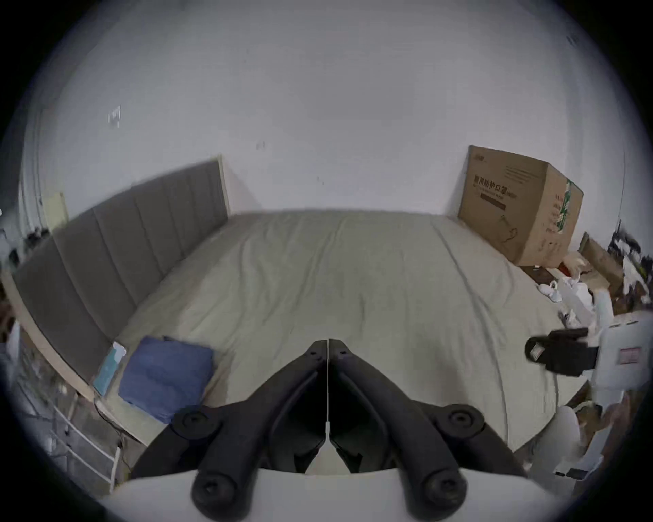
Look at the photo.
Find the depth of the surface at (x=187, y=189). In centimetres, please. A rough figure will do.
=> Approximately 67 cm
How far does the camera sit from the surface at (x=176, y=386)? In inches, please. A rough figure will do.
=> Approximately 10 in
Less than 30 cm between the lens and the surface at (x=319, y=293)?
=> Nope
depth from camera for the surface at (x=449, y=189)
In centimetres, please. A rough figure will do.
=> Approximately 101 cm
